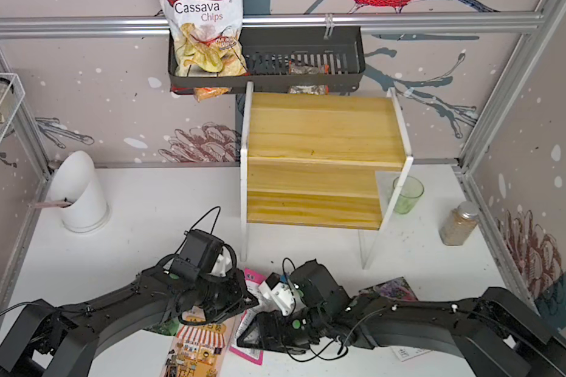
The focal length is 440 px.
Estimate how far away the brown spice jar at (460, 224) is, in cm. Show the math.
Endpoints: (443, 242), (478, 207)
Physical size ~ 11.8 cm
Size in pixels = sqrt((478 - 443)**2 + (242 - 207)**2) = 49 px
Distance = focal length * physical size / size in pixels = 440 * 11.8 / 49 = 106.0 cm
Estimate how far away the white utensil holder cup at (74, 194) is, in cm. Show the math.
Endpoints: (61, 156), (88, 231)
Physical size ~ 19.1 cm
Size in pixels = sqrt((88 - 61)**2 + (231 - 156)**2) = 80 px
Distance = focal length * physical size / size in pixels = 440 * 19.1 / 80 = 105.0 cm
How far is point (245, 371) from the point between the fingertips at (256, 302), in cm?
13.5
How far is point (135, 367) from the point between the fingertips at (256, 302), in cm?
27.0
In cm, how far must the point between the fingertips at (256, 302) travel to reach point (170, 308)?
27.3
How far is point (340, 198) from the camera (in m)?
0.953
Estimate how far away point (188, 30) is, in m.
0.858
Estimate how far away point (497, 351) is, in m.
0.473
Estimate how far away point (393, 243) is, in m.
1.067
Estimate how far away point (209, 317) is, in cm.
81.7
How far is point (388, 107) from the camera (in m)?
0.881
